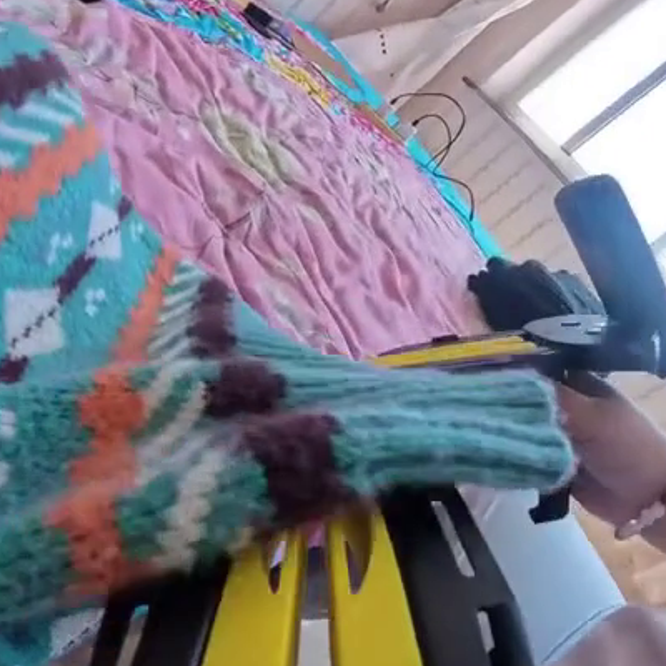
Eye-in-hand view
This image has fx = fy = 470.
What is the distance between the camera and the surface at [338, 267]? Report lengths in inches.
22.6 inches
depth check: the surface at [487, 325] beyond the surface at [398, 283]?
yes
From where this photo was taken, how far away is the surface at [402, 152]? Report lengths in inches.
51.3 inches
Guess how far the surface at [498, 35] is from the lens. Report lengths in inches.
77.1 inches
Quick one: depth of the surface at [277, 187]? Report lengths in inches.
23.3 inches
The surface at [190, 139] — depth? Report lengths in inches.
20.6 inches
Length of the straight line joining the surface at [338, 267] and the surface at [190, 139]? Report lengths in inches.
9.2 inches
